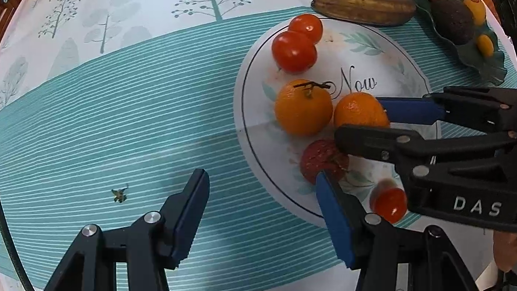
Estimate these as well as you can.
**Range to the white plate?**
Around 19.7 centimeters.

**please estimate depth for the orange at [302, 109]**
Somewhere near 14.1 centimeters.

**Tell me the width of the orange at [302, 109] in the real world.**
Roughly 3.8 centimeters.

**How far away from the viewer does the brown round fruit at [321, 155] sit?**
The depth is 13.7 centimeters.

